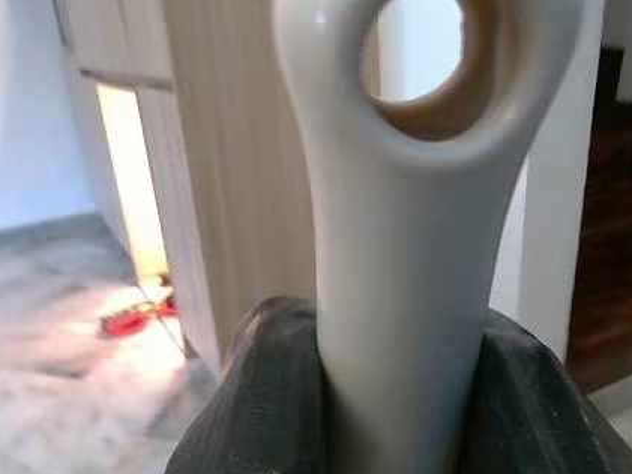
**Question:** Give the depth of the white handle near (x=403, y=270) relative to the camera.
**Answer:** 6.4 centimetres

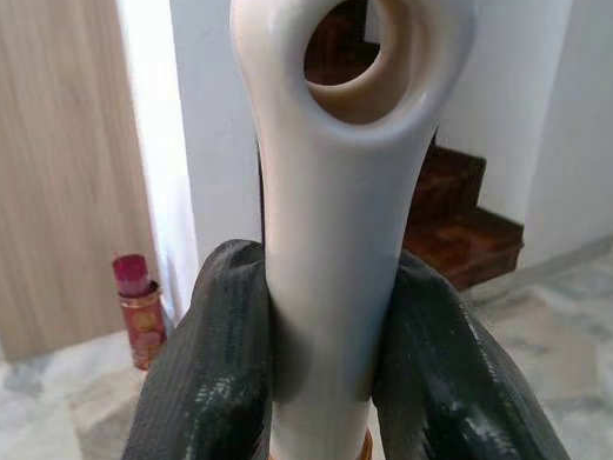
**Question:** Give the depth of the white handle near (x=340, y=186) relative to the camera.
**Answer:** 6.2 centimetres

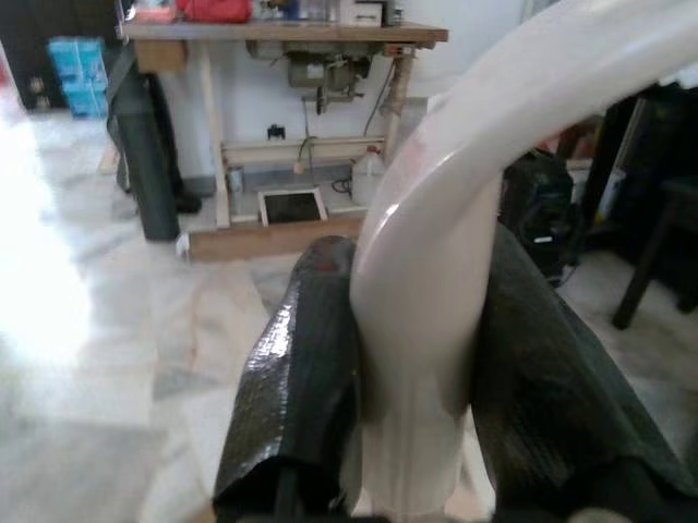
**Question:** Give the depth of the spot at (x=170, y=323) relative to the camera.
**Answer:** 118.8 centimetres

